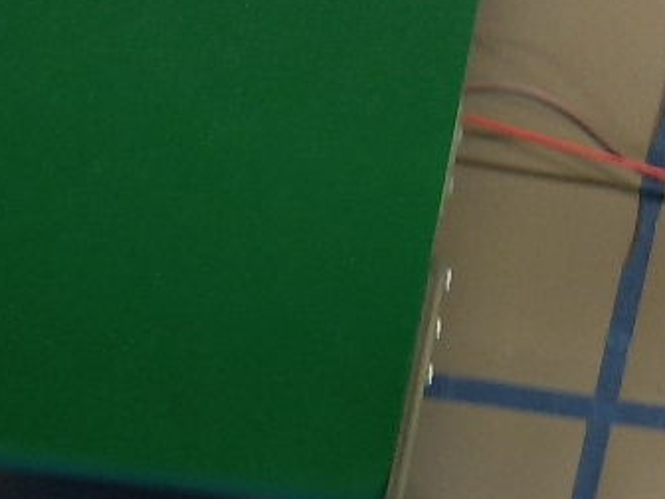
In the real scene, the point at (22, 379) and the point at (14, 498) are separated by 93 mm, point to point.
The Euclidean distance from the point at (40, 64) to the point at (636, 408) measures 251 mm.
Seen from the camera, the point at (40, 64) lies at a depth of 244 mm.
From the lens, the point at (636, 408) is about 358 mm away.
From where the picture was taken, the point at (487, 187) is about 342 mm away.
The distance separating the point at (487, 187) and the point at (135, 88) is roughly 145 mm.
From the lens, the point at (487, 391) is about 348 mm away.
